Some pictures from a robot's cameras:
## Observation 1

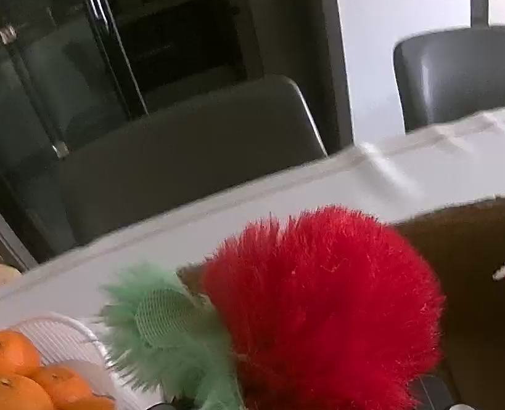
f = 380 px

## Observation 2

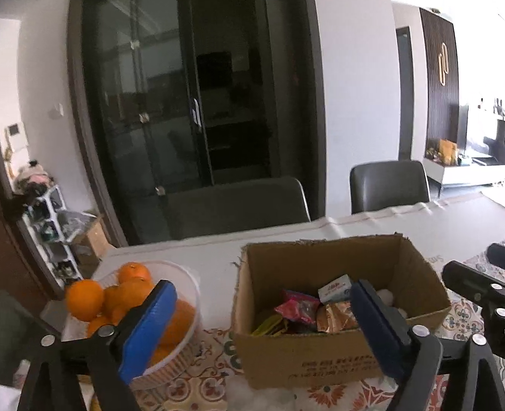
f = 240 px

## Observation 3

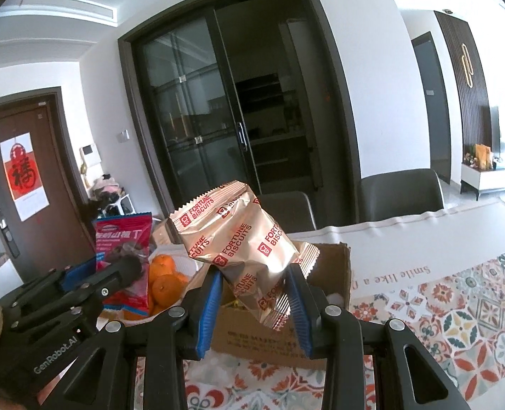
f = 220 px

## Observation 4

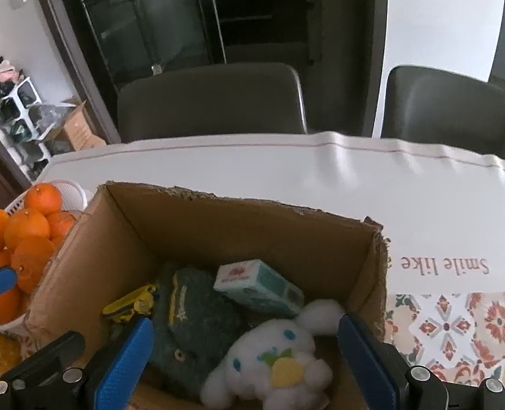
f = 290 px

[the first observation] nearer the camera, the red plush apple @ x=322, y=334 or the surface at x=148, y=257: the red plush apple @ x=322, y=334
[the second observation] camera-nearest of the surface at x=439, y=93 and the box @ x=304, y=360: the box @ x=304, y=360
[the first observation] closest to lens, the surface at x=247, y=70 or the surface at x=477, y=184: the surface at x=477, y=184
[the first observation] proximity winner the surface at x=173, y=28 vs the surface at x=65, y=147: the surface at x=65, y=147
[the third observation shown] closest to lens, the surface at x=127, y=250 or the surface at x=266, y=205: the surface at x=127, y=250
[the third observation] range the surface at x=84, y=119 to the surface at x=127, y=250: 218 centimeters
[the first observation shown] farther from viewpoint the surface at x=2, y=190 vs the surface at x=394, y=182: the surface at x=2, y=190
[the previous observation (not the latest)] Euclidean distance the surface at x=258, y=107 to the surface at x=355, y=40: 87 centimeters
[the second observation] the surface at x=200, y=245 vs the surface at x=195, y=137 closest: the surface at x=200, y=245
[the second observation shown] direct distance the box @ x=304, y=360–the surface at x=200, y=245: 44 centimeters
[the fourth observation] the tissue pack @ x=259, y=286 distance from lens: 22 centimeters
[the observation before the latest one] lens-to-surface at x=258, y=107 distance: 150 centimeters
